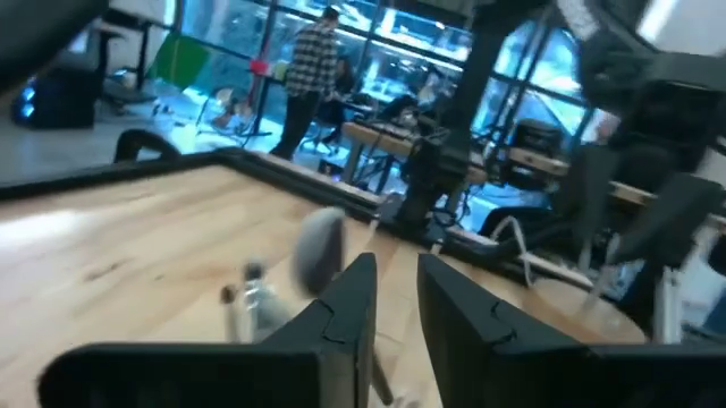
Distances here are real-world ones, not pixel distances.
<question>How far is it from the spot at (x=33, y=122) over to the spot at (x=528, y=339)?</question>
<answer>3.71 m</answer>
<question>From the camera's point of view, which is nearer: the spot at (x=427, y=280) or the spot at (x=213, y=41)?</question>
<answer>the spot at (x=427, y=280)</answer>
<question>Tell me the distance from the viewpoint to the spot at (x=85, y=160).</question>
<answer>2.49 m</answer>
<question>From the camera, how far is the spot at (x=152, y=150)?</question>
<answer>0.57 m</answer>
